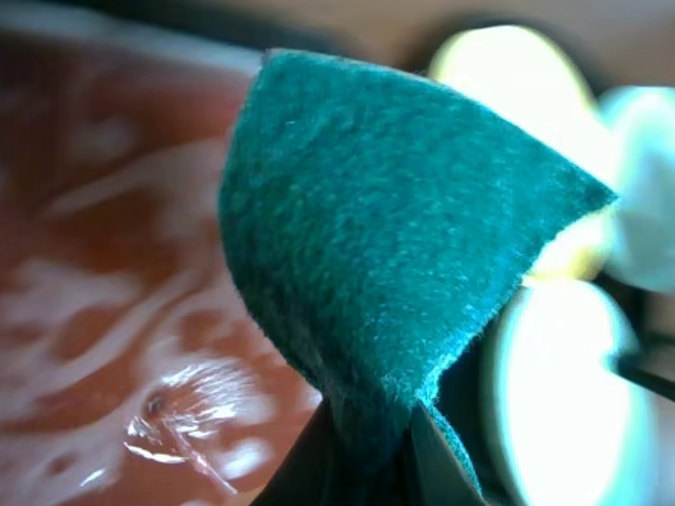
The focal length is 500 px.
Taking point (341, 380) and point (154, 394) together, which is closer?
point (341, 380)

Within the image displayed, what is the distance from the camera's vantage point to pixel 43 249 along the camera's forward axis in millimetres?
187

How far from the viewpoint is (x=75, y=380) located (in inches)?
7.48

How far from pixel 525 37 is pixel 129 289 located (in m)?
0.360

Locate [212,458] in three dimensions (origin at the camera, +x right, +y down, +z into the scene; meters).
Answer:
(-0.054, 0.088, 0.216)

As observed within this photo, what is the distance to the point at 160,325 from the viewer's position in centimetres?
20.9

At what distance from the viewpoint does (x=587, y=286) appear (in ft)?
1.317

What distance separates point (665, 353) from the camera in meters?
0.373

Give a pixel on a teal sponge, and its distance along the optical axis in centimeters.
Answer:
[382, 249], 8.2 centimeters

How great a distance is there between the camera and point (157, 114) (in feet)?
0.707

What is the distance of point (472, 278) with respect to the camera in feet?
0.274

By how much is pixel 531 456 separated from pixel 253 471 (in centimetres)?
21.2

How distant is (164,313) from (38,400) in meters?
0.053

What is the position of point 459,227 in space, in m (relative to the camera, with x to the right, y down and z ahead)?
(0.021, -0.004, 0.084)

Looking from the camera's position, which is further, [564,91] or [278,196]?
[564,91]

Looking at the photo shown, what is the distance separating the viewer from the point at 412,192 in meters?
0.084

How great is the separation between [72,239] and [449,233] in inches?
6.38
